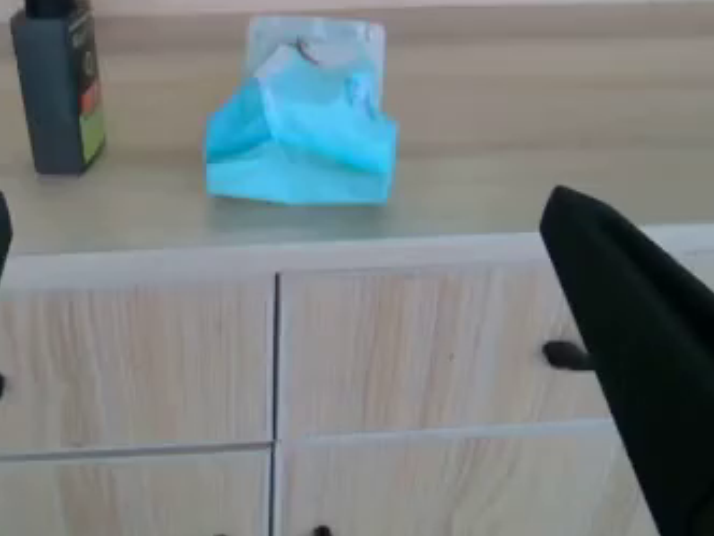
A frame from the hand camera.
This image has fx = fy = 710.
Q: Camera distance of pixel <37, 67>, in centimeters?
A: 39 cm
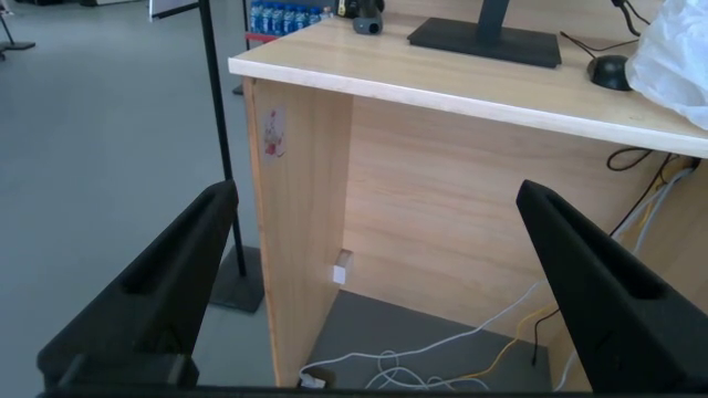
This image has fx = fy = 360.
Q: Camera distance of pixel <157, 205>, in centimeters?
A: 162 cm
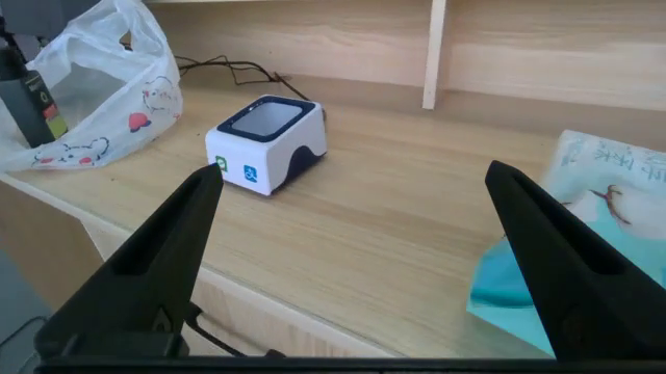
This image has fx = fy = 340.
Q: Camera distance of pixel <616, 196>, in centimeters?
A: 19 cm
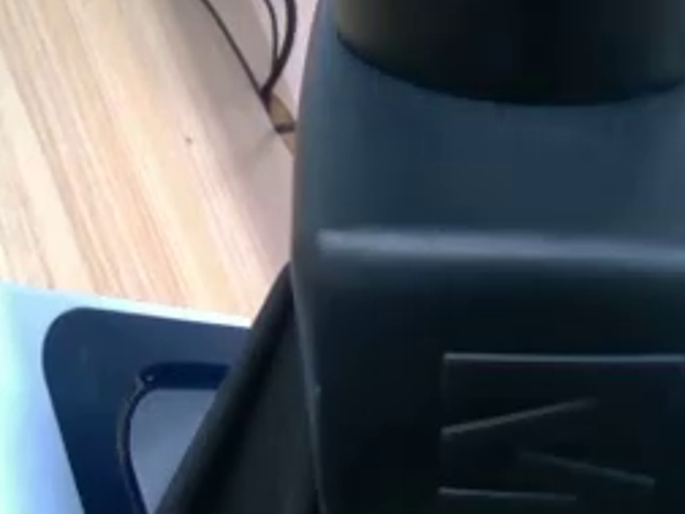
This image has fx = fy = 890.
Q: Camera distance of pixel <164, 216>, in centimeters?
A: 30 cm
